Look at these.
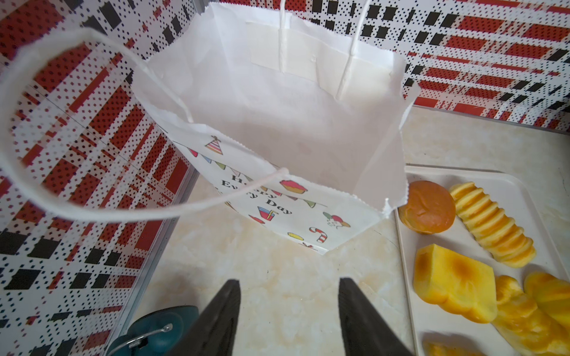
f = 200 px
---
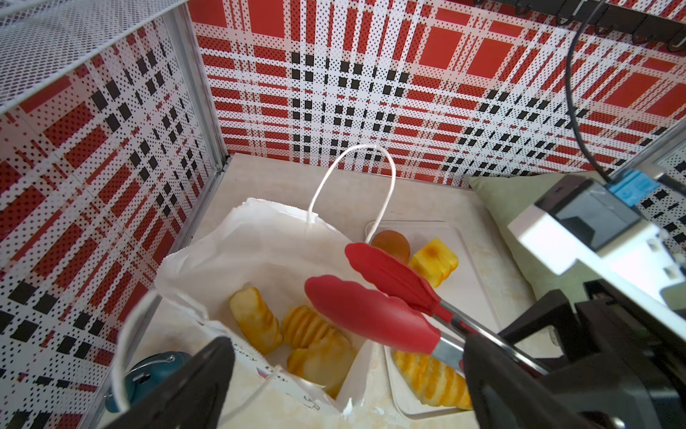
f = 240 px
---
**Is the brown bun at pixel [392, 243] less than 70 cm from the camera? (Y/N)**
Y

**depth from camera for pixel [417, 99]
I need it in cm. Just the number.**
60.3

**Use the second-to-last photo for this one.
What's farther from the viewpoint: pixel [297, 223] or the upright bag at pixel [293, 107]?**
upright bag at pixel [293, 107]

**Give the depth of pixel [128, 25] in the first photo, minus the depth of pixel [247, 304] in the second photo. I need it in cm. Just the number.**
-9.5

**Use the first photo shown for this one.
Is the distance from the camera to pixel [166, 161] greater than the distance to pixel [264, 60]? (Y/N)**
Y

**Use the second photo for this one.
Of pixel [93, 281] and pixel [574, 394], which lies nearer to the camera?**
pixel [574, 394]

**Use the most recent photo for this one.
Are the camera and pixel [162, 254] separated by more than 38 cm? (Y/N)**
Y

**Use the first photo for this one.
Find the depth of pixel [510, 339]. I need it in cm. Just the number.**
29.0

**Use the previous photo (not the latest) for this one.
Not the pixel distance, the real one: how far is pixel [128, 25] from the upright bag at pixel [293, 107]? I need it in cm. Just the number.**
25.2

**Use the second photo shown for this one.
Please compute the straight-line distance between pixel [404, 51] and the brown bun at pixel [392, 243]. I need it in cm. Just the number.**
39.5

